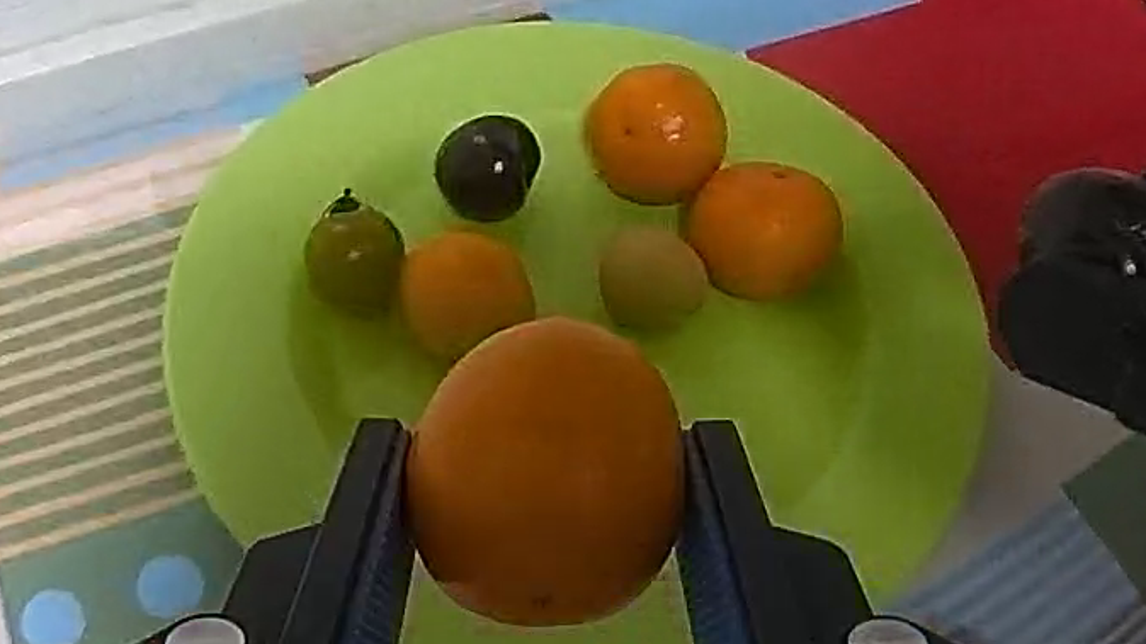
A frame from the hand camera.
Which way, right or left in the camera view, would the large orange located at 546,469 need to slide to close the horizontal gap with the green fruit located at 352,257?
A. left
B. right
A.
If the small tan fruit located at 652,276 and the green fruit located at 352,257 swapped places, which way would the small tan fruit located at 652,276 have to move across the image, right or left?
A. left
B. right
A.
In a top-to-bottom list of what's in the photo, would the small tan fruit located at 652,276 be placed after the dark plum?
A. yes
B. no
A.
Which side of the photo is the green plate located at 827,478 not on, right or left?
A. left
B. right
A.
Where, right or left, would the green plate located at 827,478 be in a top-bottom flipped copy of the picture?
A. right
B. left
A.
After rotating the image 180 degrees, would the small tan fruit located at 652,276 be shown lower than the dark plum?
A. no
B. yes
A.
